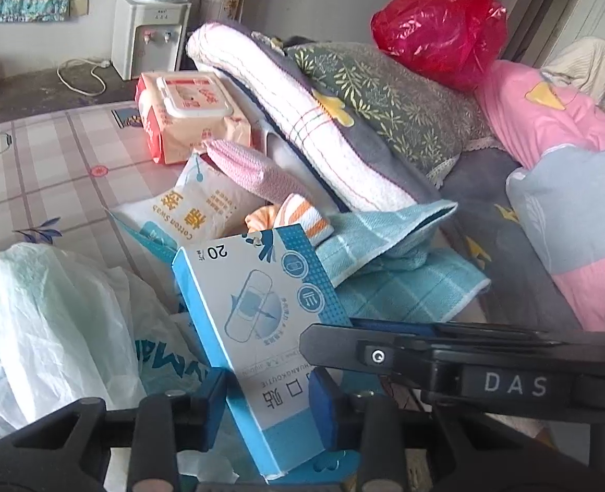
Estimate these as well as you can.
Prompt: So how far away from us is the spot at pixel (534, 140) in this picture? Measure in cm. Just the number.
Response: 57.4

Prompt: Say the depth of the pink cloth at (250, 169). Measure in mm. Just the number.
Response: 326

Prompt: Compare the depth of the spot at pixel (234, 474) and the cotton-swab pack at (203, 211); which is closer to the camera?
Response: spot at pixel (234, 474)

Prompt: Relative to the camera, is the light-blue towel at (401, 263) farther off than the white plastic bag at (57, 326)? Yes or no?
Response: yes

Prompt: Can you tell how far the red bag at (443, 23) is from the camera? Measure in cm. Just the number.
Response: 57.0

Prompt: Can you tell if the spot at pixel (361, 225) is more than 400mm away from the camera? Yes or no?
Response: no

